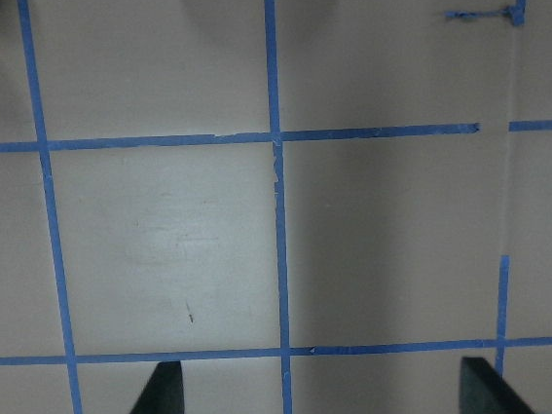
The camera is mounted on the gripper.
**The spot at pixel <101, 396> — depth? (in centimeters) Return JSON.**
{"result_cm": 52.0}

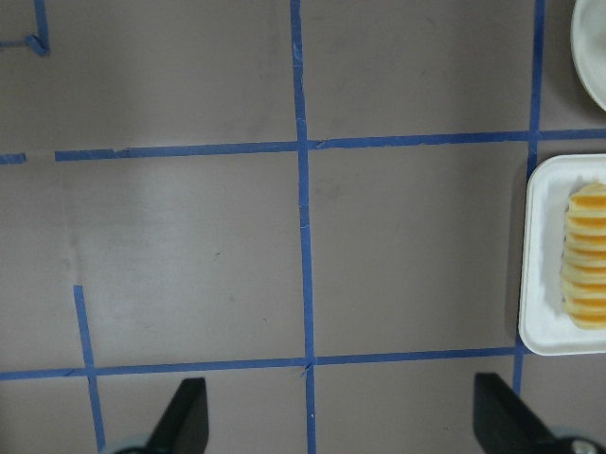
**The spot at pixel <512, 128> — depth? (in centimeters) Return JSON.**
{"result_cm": 44.8}

